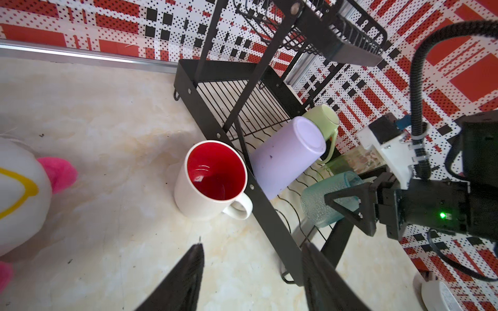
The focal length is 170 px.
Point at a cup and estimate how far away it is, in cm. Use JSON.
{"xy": [291, 150], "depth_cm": 23.4}
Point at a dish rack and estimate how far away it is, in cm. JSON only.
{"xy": [239, 101], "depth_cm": 24.2}
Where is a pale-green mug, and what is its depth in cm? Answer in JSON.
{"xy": [322, 114], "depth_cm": 36.7}
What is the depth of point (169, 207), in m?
0.251
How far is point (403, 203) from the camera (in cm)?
23.0
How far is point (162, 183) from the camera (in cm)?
26.2
